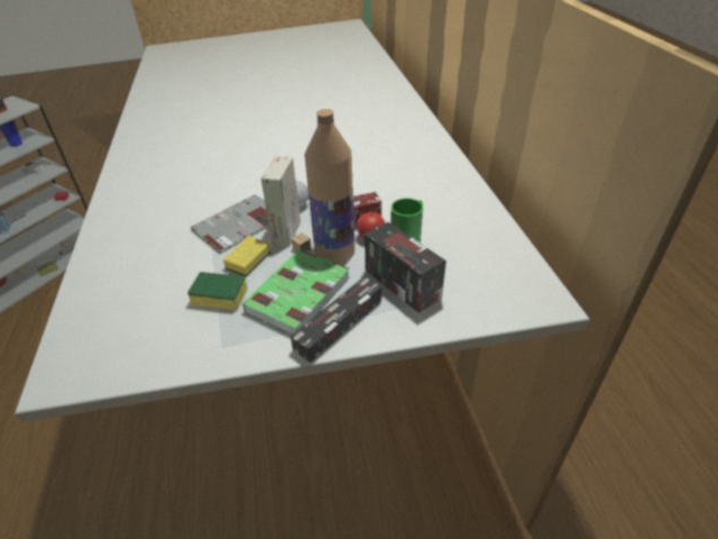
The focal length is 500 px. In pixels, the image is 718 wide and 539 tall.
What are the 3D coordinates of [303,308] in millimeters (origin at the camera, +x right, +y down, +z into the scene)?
(-104, 70, 920)

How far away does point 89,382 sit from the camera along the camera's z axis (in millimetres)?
831

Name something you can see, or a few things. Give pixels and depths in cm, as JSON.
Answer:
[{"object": "book", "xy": [233, 224], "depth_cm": 114.9}, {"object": "box", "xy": [404, 266], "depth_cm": 90.8}, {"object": "mug", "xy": [407, 221], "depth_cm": 101.5}]

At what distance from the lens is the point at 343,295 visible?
3.031ft

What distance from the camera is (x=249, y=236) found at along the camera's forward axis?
108.2 centimetres

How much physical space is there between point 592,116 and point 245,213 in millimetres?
737

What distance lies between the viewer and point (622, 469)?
1649 millimetres

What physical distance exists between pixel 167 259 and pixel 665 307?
6.548 feet

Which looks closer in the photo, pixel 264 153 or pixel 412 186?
pixel 412 186

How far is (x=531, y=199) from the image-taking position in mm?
1178

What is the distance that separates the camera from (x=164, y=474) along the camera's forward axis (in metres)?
1.631

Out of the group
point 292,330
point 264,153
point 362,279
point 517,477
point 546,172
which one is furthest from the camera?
point 517,477

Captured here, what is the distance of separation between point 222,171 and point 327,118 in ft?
1.896

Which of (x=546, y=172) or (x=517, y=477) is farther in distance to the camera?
(x=517, y=477)

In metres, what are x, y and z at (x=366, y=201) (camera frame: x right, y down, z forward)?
(0.013, -0.150, 1.114)

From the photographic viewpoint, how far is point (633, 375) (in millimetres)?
1917

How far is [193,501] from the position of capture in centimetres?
156.5

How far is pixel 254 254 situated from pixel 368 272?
0.240m
